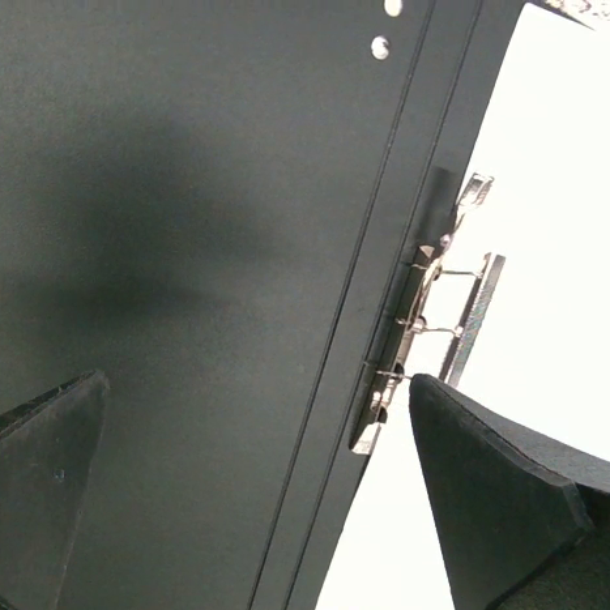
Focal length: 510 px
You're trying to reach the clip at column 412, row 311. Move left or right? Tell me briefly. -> Confirmed: right.
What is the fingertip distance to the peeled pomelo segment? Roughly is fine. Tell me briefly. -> This photo doesn't show any peeled pomelo segment.
